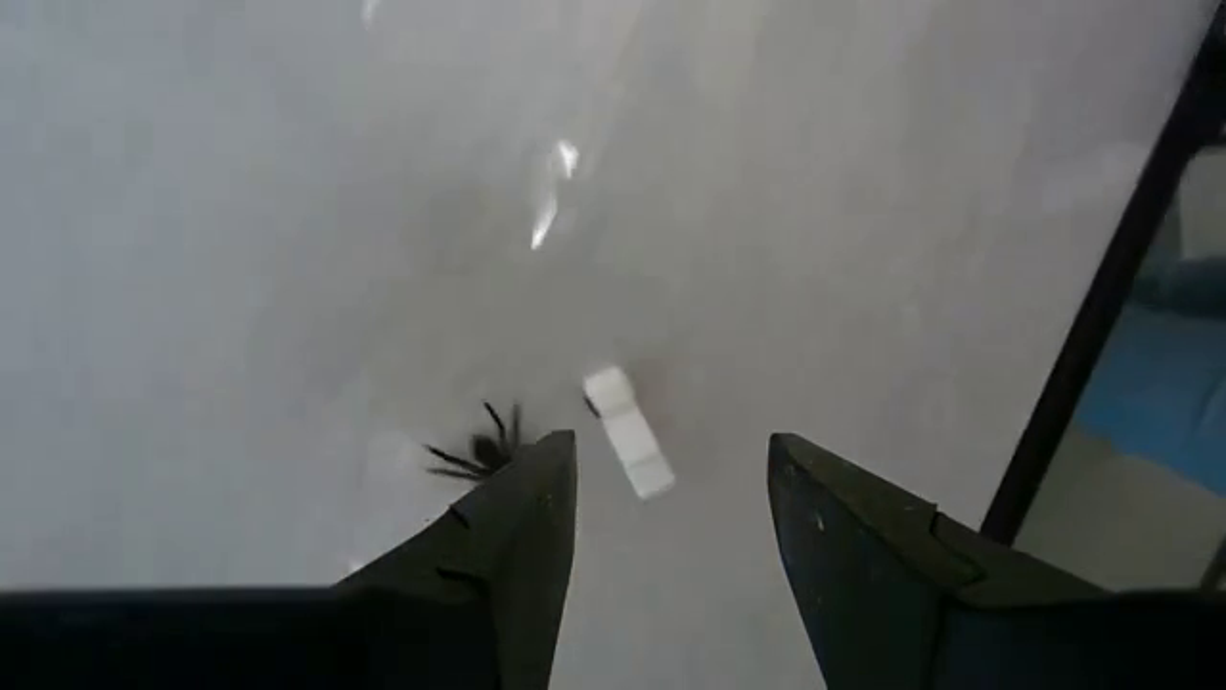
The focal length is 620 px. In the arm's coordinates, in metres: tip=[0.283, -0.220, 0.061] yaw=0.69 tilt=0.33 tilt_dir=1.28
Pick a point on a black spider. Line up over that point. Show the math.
Black spider: at (476, 449)
Where the gripper would land: (595, 387)
Offset right in the picture ≈ -0.033 m
Offset up in the picture ≈ -0.014 m
Picture right, in the arm's axes = (cos(yaw), sin(yaw)) = (cos(0.69), sin(0.69)) = (0.771, 0.637)
Picture up, in the arm's axes = (-sin(yaw), cos(yaw)) = (-0.637, 0.771)
Move = offset right × picture right + offset up × picture up = -0.033 × (0.771, 0.637) + (-0.014) × (-0.637, 0.771) = (-0.017, -0.032) m
Target = tip + move = (0.283, -0.220) + (-0.017, -0.032) = (0.266, -0.252) m
Distance to move = √((-0.017)² + (-0.032)²) = 0.036 m
Lined up before moving (within 0.02 m)? 0.036 ≥ 0.02, so no
